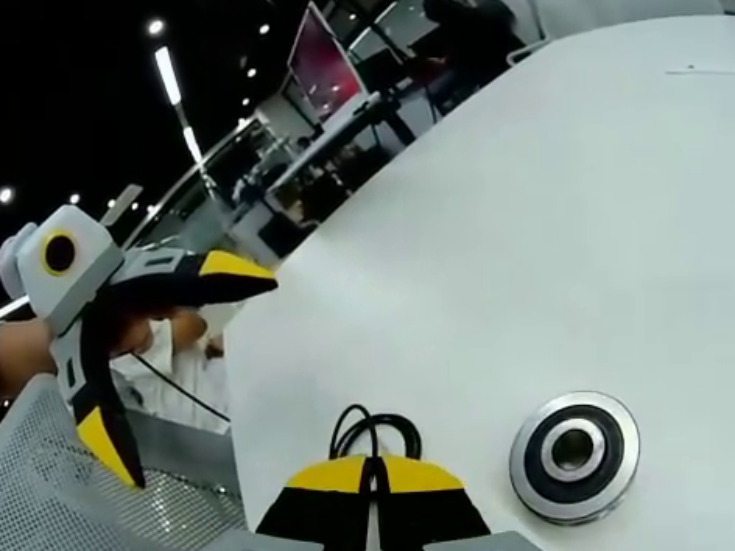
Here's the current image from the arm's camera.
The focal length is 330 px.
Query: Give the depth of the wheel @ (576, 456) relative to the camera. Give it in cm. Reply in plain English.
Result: The wheel @ (576, 456) lies at roughly 7.0 cm from the camera.
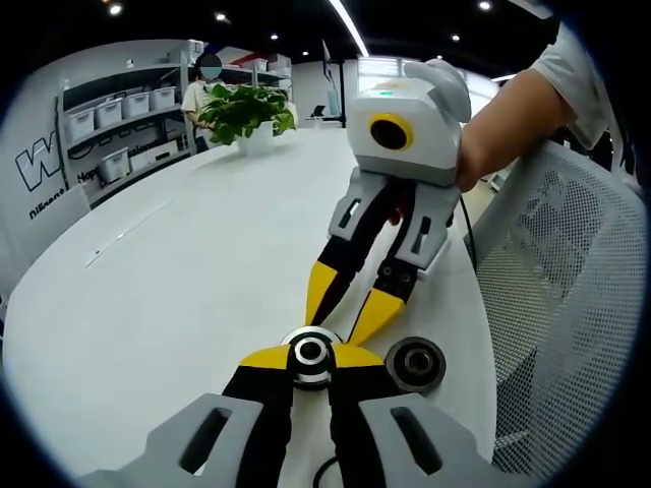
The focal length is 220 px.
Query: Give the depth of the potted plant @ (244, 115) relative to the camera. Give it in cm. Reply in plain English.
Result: The potted plant @ (244, 115) lies at roughly 60.7 cm from the camera.
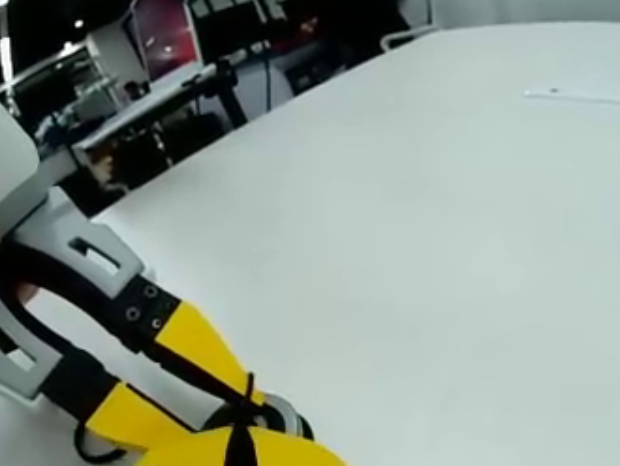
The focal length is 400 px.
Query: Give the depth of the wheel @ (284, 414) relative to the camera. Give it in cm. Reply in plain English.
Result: The wheel @ (284, 414) lies at roughly 13.5 cm from the camera.
